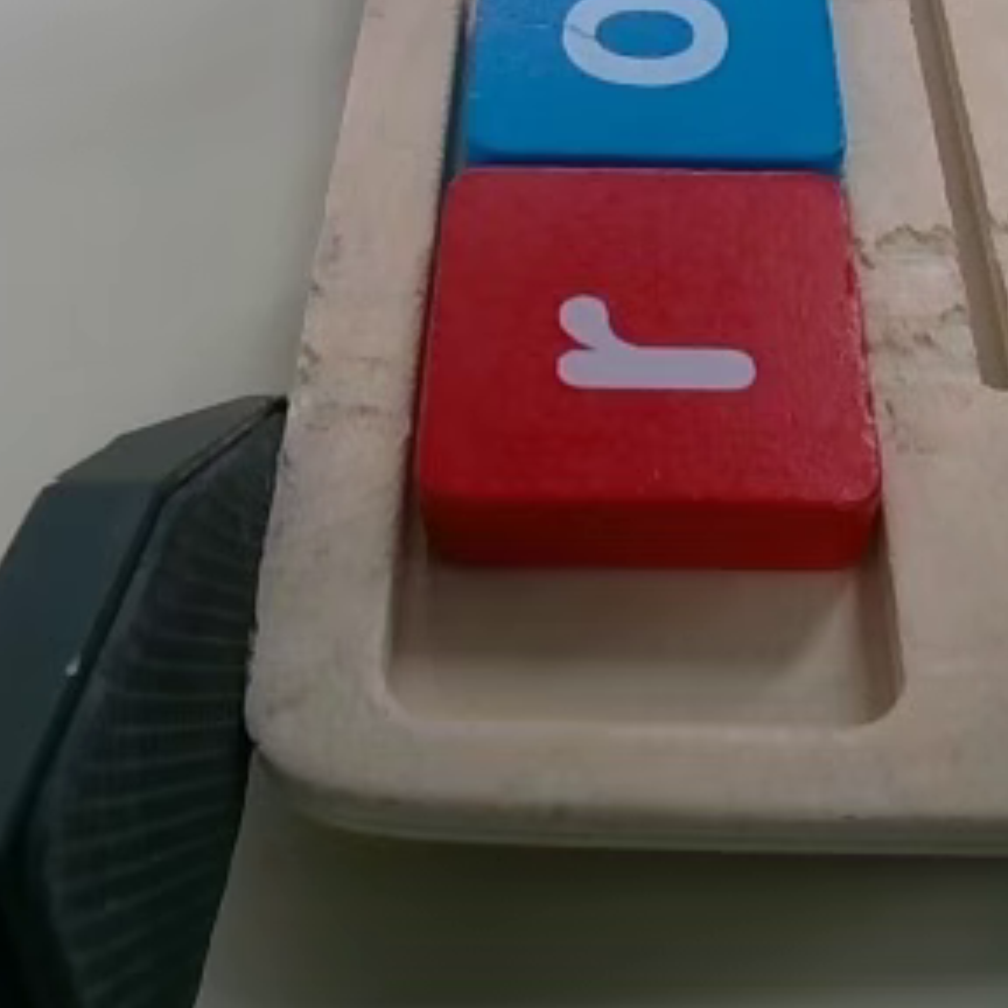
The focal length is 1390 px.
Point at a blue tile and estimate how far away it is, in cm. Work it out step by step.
Pixel: (628, 43)
Edge pixels: (474, 49), (831, 49)
Apparent size = 831 - 474 = 357 px
Real size ≈ 3.0 cm
Distance from the camera = focal length * real size / apparent size = 1390 * 3.0 / 357 = 11.7 cm
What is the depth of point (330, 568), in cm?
8.9
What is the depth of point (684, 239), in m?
0.102
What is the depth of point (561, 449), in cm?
8.9
